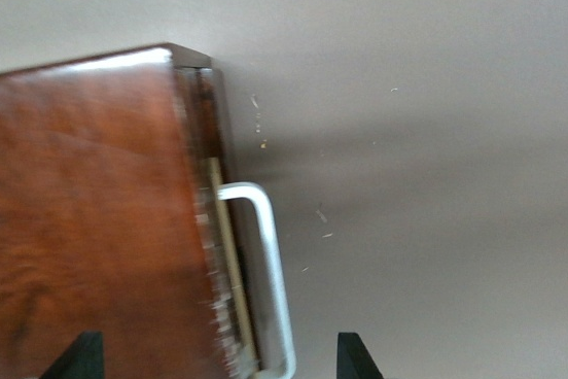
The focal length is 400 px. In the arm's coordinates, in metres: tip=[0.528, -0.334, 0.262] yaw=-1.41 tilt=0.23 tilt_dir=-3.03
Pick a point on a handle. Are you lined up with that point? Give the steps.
Handle: pixel (271, 377)
Going straight down, the gripper lands at: (230, 244)
Offset right in the picture ≈ 0.027 m
Offset up in the picture ≈ -0.130 m
Picture right, in the arm's axes = (cos(yaw), sin(yaw)) = (cos(-1.41), sin(-1.41)) = (0.160, -0.987)
Picture up, in the arm's axes = (-sin(yaw), cos(yaw)) = (0.987, 0.160)
Move = offset right × picture right + offset up × picture up = 0.027 × (0.160, -0.987) + (-0.130) × (0.987, 0.160) = (-0.124, -0.047) m
Goal = tip + move = (0.528, -0.334) + (-0.124, -0.047) = (0.404, -0.381) m
Distance to move = √((-0.124)² + (-0.047)²) = 0.133 m
Lined up (within 0.02 m)? 0.133 ≥ 0.02, so no
